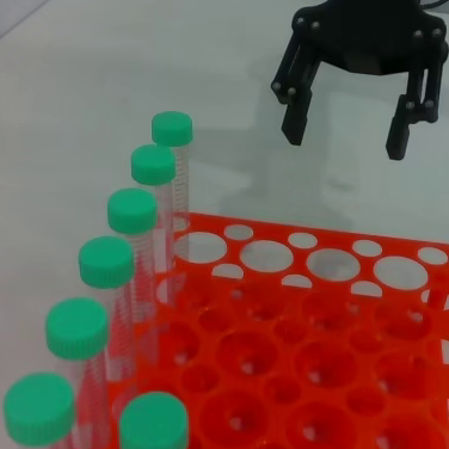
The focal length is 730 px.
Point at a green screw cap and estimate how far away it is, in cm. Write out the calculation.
Location: (155, 420)
Opposite edges: (120, 431), (186, 431)
Apparent size = 186 - 120 = 66 px
Physical size ≈ 2.0 cm
Depth = focal length * physical size / apparent size = 730 * 2.0 / 66 = 22.1 cm
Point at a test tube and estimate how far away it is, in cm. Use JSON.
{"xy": [38, 404], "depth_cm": 22.2}
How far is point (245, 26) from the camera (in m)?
0.783
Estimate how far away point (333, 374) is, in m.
0.340
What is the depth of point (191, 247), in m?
0.432
